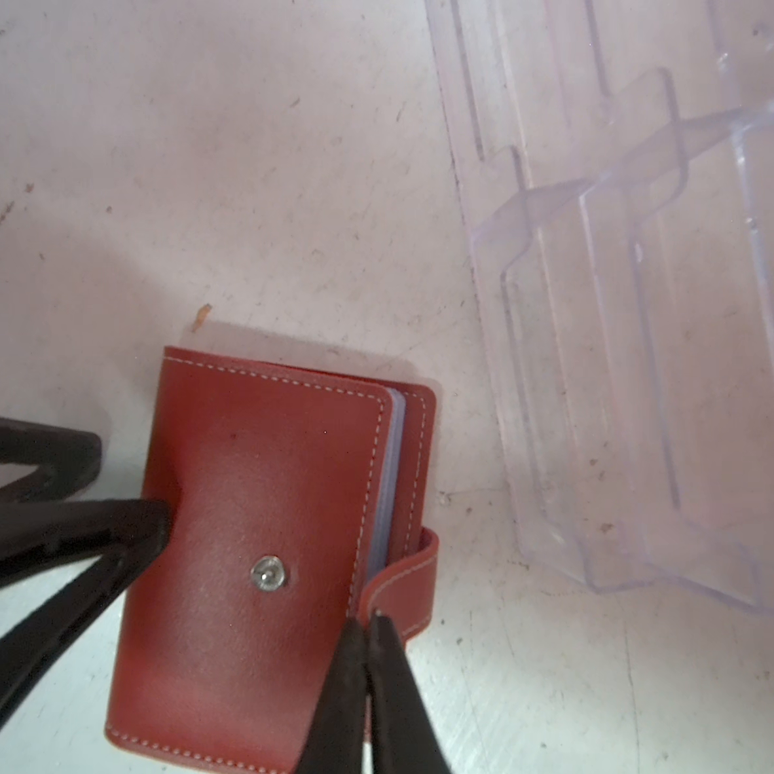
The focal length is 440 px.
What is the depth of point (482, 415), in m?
0.142
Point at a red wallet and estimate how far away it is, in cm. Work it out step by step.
Location: (261, 545)
Edge pixels: (161, 555), (433, 597)
Span in the image = sqrt((433 - 161)^2 + (597 - 555)^2) = 275 px
Actual span: about 7.5 cm
Distance from the camera = focal length * actual span / span in the image = 440 * 7.5 / 275 = 12.0 cm
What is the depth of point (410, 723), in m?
0.065
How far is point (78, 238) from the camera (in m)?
0.139
